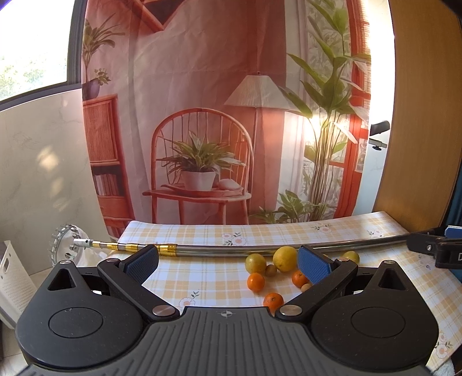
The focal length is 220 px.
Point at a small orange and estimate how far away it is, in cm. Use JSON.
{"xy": [255, 281], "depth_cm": 39.7}
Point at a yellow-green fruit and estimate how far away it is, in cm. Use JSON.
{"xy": [284, 257], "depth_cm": 43.2}
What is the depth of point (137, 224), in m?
0.629
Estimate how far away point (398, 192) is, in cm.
62.5
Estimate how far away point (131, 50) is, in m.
0.644
